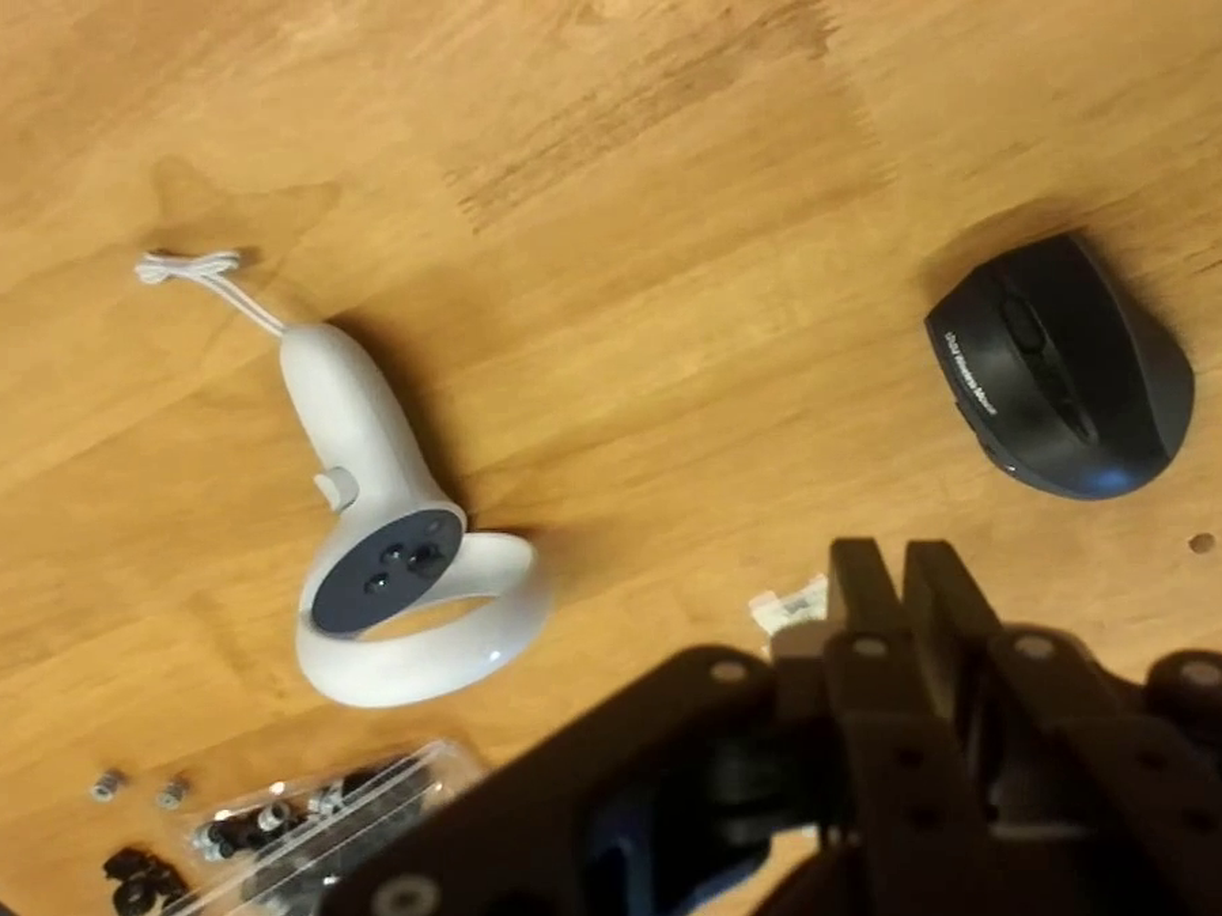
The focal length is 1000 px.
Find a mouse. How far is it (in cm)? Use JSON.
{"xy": [1059, 367], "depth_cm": 31.5}
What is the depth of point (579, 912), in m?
0.086
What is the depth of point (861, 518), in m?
0.390
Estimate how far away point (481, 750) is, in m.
0.485
